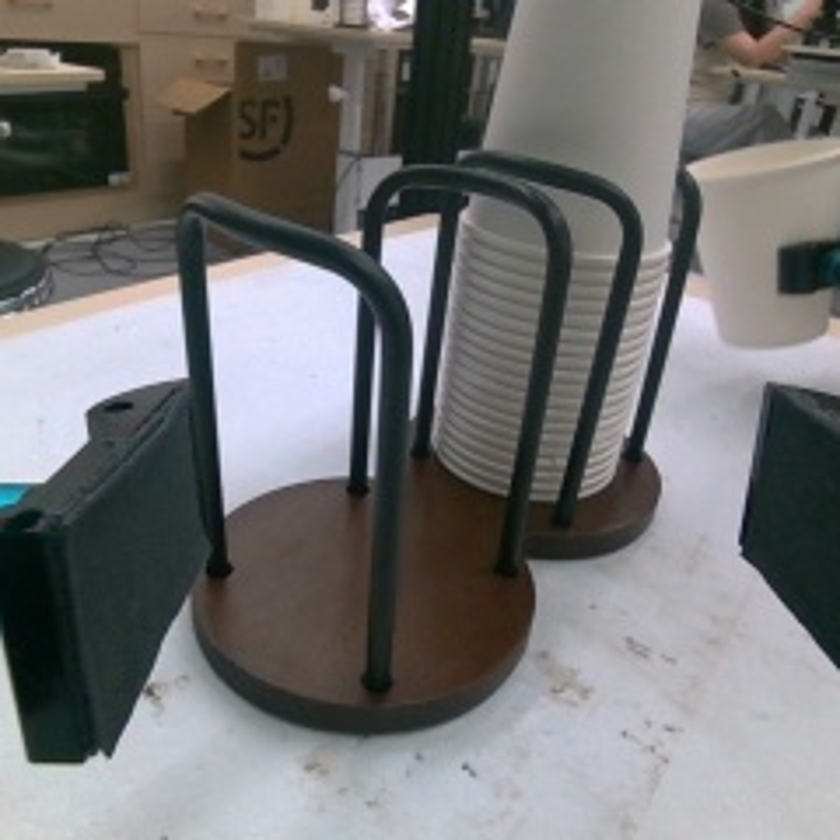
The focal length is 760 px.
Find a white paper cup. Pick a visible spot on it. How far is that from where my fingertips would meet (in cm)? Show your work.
Where the fingertips would meet: pixel (471, 470), depth ≈ 11.4 cm
White paper cup: pixel (768, 183), depth ≈ 34.8 cm
Ahead = object depth − fingertip depth = 34.8 − 11.4 = 23.4 cm
Right of the fingertips ≈ 15.7 cm
Down from the fingertips ≈ -11.6 cm
Total distance = √(ahead² + right² + down²) = √(23.4² + 15.7² + (-11.6)²) = 30.5 cm
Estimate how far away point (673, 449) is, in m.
0.355
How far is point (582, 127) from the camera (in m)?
0.229
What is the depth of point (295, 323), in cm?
45.0
